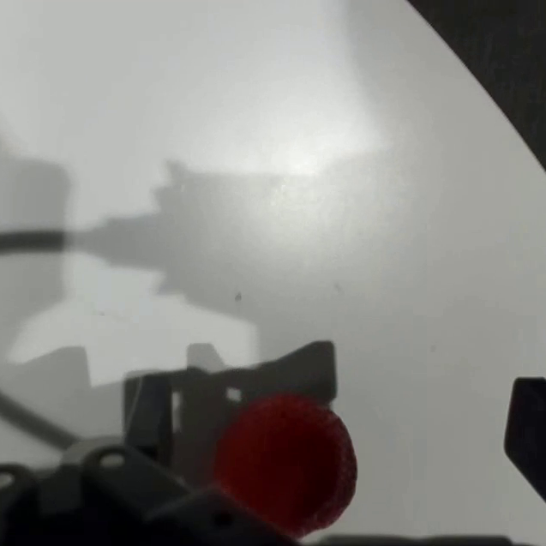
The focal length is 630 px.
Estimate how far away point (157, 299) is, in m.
0.207
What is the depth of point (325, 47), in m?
0.204
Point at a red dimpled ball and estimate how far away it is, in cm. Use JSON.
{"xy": [284, 457], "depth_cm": 18.7}
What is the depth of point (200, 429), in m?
0.217
